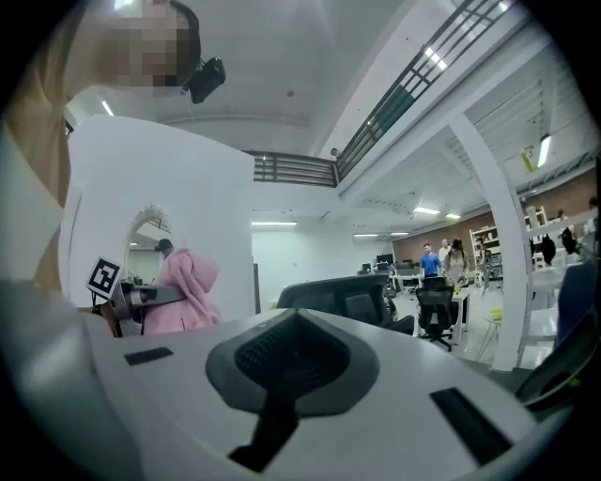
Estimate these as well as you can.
Estimate the camera's range to the pink garment seen at (186, 290). (Unit: meters) Answer: Approximately 0.22 m.
Is the chair seen at (346, 300) more in the foreground than the spot at pixel (235, 141)? Write 1 for yes and 0 for no. Answer: 1
What distance separates the spot at pixel (309, 195) from the camera? (Unit: meters) Answer: 3.13 m or so.
How much distance separates the camera from the spot at pixel (310, 115)? (Unit: meters) Answer: The camera is 4.10 m from the spot at pixel (310, 115).
Verify: the spot at pixel (202, 245) has smaller depth from the camera than the spot at pixel (336, 247). Write 1 for yes and 0 for no. Answer: 1
What's the camera depth reading for the spot at pixel (227, 116)? (Unit: meters) Answer: The camera is 3.68 m from the spot at pixel (227, 116).
Depth reading at the spot at pixel (331, 140)? (Unit: meters) Answer: Its depth is about 4.35 m.
How far do you reckon the chair seen at (346, 300) is from the pink garment seen at (186, 290)? (Unit: meters) Answer: Straight line: 0.36 m.
